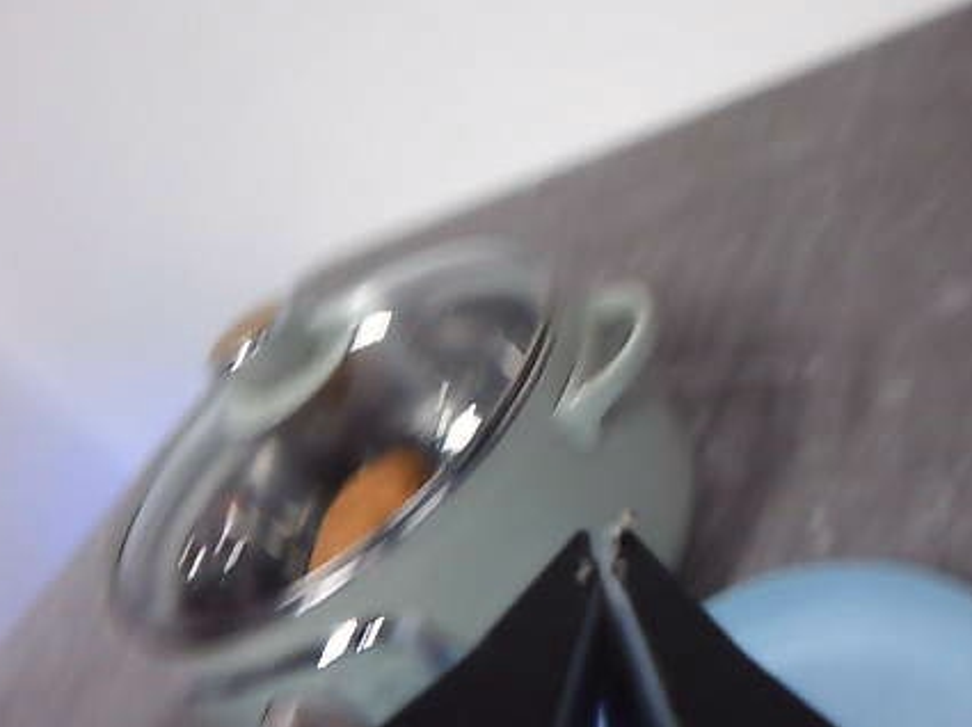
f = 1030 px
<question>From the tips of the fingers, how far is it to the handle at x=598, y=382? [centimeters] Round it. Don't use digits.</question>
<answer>Twenty-six centimetres.</answer>
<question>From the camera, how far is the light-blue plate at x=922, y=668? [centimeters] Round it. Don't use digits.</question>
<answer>Thirty-six centimetres.</answer>
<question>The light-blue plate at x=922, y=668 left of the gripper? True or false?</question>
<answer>False.</answer>
